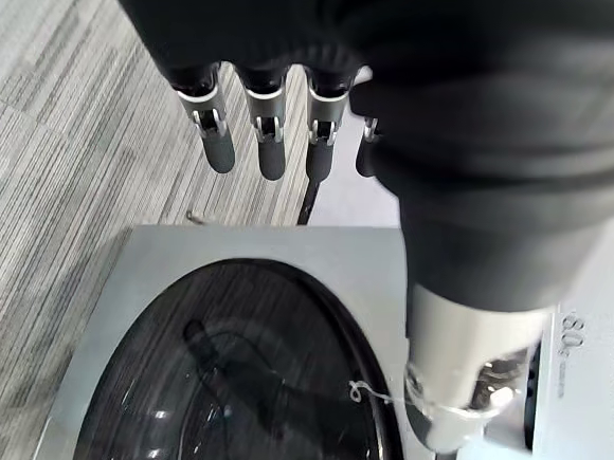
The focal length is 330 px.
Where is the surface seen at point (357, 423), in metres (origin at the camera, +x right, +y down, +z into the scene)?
(0.044, 0.171, 0.284)

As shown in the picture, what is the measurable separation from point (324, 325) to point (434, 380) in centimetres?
25.8

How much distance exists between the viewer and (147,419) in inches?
17.39

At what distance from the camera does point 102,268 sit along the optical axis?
0.660 m

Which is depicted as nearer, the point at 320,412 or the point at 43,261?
the point at 320,412

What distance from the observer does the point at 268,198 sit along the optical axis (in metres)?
1.021

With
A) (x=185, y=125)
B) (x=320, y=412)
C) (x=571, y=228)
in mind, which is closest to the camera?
(x=571, y=228)

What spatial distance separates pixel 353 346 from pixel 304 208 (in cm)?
85.3

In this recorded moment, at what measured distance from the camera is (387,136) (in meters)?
0.066

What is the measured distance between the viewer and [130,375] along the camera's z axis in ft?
1.545

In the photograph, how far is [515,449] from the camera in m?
0.237

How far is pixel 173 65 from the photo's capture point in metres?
0.089

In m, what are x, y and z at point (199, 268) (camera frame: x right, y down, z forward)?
(-0.160, 0.056, 0.491)

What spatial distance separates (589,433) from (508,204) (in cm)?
27.7

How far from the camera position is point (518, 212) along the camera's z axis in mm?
53

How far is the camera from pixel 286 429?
1.077ft

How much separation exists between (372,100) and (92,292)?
2.415 feet

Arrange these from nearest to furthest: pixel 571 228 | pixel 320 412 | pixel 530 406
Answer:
pixel 571 228
pixel 530 406
pixel 320 412

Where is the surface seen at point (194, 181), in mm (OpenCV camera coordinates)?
(-278, -119, 823)

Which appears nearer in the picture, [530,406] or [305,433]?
[530,406]

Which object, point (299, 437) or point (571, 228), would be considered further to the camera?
point (299, 437)

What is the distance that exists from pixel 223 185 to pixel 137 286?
1.253 ft

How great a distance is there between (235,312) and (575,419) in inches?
13.55
